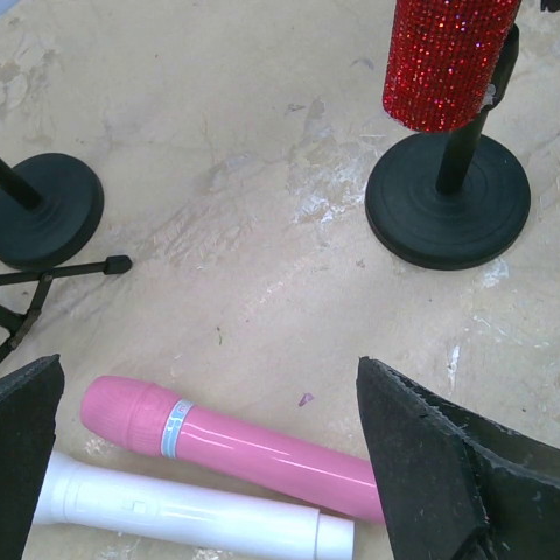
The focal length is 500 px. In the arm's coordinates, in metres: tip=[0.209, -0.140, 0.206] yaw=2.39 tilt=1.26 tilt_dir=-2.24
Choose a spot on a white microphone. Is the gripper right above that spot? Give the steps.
White microphone: pixel (183, 513)
Going straight down, the gripper lands at: (289, 435)
Offset right in the image ~ -0.063 m
Offset up in the image ~ -0.044 m
Image right, in the arm's axes = (cos(yaw), sin(yaw)) = (cos(2.39), sin(2.39)) = (-0.731, 0.683)
Image up, in the arm's axes = (-sin(yaw), cos(yaw)) = (-0.683, -0.731)
Move = offset right * image right + offset up * image up = -0.063 * (-0.731, 0.683) + (-0.044) * (-0.683, -0.731) = (0.076, -0.011) m
Target = tip + move = (0.209, -0.140) + (0.076, -0.011) = (0.285, -0.151) m
Length of the move = sqrt(0.076**2 + (-0.011)**2) = 0.077 m
Lined up (within 0.02 m)? 0.077 >= 0.02, so no
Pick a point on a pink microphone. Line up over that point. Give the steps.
Pink microphone: pixel (247, 441)
Going straight down, the gripper lands at: (289, 435)
Offset right in the image ~ -0.024 m
Offset up in the image ~ -0.003 m
Image right, in the arm's axes = (cos(yaw), sin(yaw)) = (cos(2.39), sin(2.39)) = (-0.731, 0.683)
Image up, in the arm's axes = (-sin(yaw), cos(yaw)) = (-0.683, -0.731)
Move = offset right * image right + offset up * image up = -0.024 * (-0.731, 0.683) + (-0.003) * (-0.683, -0.731) = (0.020, -0.014) m
Target = tip + move = (0.209, -0.140) + (0.020, -0.014) = (0.229, -0.154) m
Length of the move = sqrt(0.020**2 + (-0.014)**2) = 0.024 m
Lined up before moving (within 0.02 m)? 0.024 >= 0.02, so no
